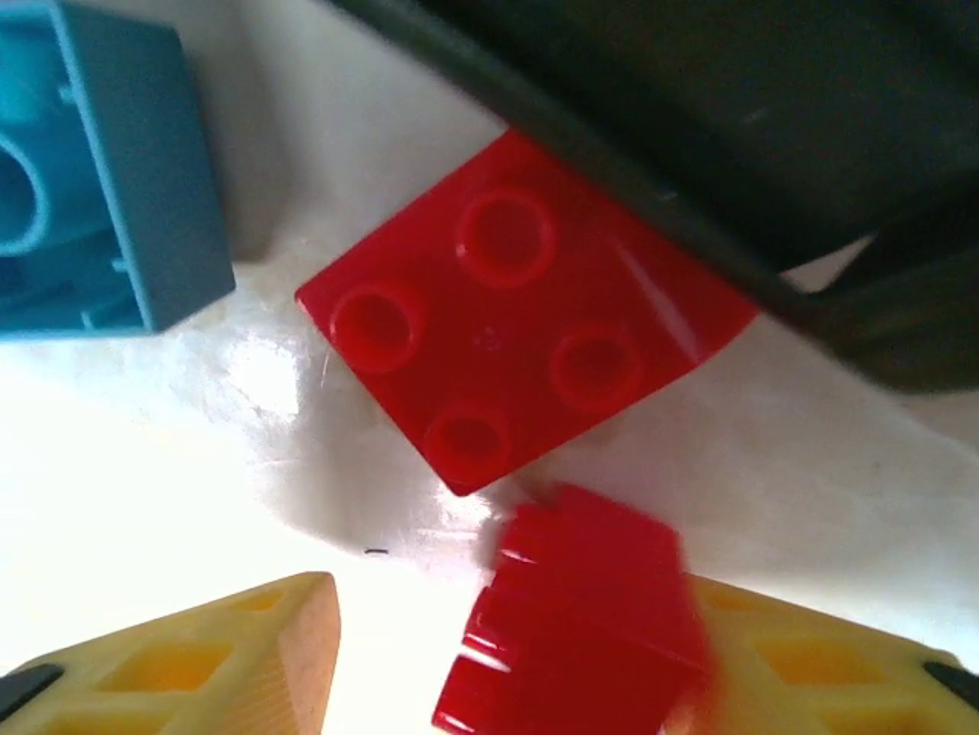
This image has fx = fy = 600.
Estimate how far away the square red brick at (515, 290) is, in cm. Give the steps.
Physical span ≈ 3.1 cm
Edges: (435, 186), (611, 415)
Apparent span = √((611 - 435)² + (415 - 186)²) = 289 px
Depth = focal length · physical span / apparent span = 600 · 3.1 / 289 = 6.4 cm
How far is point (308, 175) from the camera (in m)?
0.079
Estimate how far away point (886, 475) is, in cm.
8.9
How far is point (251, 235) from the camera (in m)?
0.083
